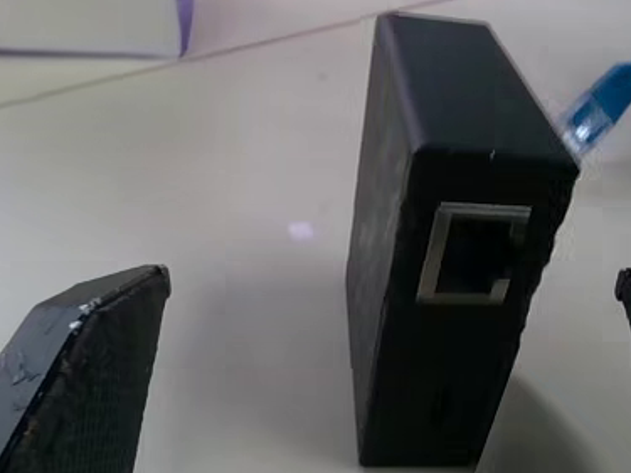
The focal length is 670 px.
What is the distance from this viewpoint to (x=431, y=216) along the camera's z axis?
80mm

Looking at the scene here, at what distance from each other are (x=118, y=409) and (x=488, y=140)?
5.4 cm

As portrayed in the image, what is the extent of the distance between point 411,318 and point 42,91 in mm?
163

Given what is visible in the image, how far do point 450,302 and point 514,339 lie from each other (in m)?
0.01

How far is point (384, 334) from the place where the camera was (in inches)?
3.57

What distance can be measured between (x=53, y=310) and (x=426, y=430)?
0.06 meters

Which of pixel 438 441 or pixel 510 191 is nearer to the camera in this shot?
pixel 510 191

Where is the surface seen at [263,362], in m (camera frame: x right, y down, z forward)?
(-0.010, 0.023, 0.123)

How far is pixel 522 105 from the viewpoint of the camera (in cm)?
8.5

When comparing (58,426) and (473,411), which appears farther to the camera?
(473,411)

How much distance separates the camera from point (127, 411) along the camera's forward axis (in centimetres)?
8.4

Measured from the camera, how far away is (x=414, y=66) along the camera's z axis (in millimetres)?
92

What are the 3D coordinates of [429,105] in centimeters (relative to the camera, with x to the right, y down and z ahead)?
(1.4, -1.6, 8.2)

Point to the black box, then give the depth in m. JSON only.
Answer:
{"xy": [455, 243], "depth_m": 0.082}

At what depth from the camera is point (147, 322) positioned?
94 mm

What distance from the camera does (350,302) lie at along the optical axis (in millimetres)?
126

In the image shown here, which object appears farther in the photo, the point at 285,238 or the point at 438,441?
the point at 285,238

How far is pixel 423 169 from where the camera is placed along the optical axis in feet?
0.25
